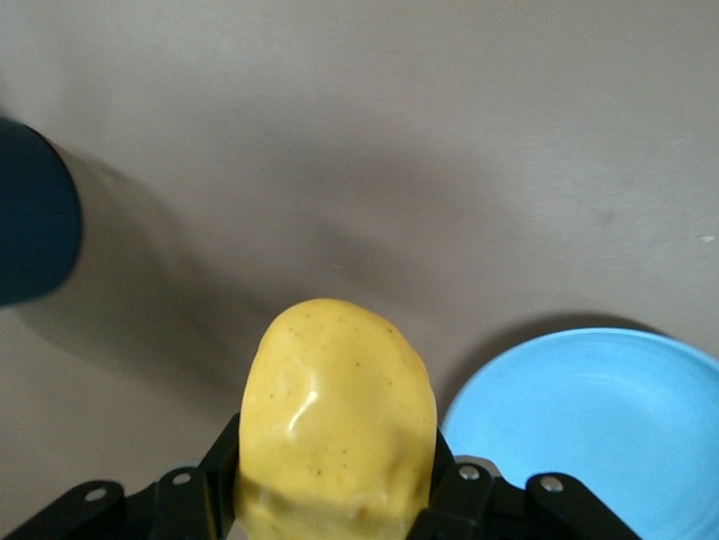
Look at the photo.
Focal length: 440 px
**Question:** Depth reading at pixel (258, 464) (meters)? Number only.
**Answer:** 0.115

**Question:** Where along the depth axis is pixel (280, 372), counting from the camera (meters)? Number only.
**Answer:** 0.116

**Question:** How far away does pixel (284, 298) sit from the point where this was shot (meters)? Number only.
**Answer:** 0.329

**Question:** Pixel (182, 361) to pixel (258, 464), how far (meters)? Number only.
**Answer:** 0.281

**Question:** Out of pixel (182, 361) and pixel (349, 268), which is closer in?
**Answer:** pixel (349, 268)

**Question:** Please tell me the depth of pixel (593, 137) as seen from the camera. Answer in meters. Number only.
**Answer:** 0.256

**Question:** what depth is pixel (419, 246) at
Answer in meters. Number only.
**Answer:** 0.295

